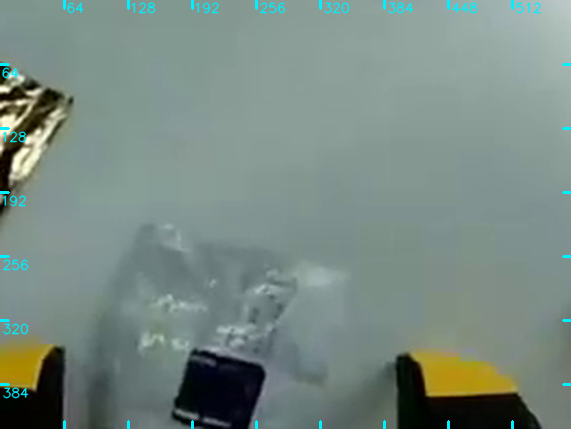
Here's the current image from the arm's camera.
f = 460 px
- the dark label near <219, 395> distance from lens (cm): 12
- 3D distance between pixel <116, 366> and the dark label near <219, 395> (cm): 3
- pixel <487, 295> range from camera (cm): 14
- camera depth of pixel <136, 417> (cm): 12
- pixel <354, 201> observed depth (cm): 14
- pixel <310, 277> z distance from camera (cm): 13
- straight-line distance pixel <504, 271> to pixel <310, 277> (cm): 7
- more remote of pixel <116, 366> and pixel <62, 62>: pixel <62, 62>
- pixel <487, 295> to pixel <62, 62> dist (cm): 17
